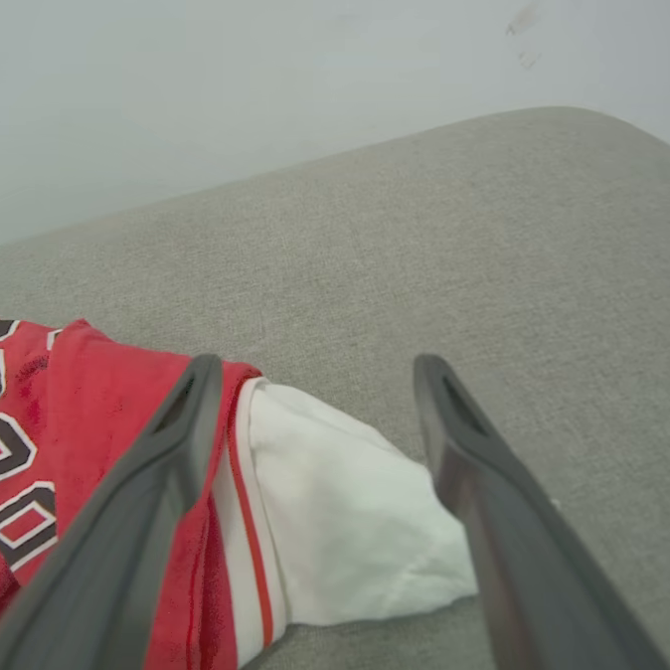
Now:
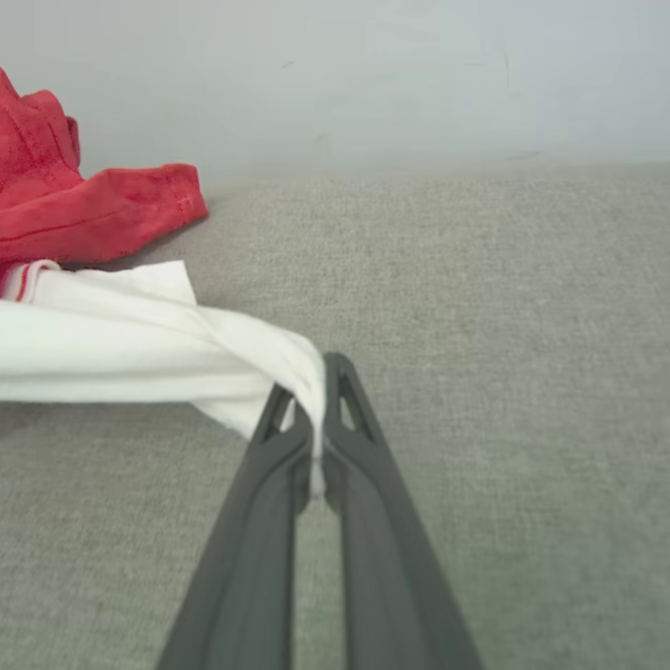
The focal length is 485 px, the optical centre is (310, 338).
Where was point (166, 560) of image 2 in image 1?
[263, 268]
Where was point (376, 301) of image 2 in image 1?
[336, 183]
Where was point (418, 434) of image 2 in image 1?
[366, 213]
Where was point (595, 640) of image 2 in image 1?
[451, 243]
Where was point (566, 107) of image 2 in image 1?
[439, 116]
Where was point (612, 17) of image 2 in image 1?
[447, 56]
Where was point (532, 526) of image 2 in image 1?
[420, 223]
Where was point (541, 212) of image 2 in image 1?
[415, 140]
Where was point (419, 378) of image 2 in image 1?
[363, 198]
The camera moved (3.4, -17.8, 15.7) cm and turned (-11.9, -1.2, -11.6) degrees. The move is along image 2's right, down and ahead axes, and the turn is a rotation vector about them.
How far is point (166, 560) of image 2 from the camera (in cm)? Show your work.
In image 1: (263, 268)
Lens distortion: small
Corrected for the turn = (263, 268) rotated by (11.9, 1.2, 11.6) degrees = (297, 154)
Disparity in y = 154 − 560 = -406 px
Pixels from centre = 154 − 338 = -184 px
Depth = (focal length × move down − pixels from centre × move ahead) / disparity = (485 × (-17.8) − (-184) × 15.7) / (-406) = (-8633 − (-2888.8)) / (-406) = -5744.2 / (-406) = 14.1 cm
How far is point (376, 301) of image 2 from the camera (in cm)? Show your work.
In image 1: (336, 183)
Lens distortion: small
Corrected for the turn = (336, 183) rotated by (11.9, 1.2, 11.6) degrees = (394, 73)
Disparity in y = 73 − 301 = -228 px
Pixels from centre = 73 − 338 = -265 px
Depth = (focal length × move down − pixels from centre × move ahead) / disparity = (485 × (-17.8) − (-265) × 15.7) / (-228) = (-8633 − (-4160.5)) / (-228) = -4472.5 / (-228) = 19.6 cm
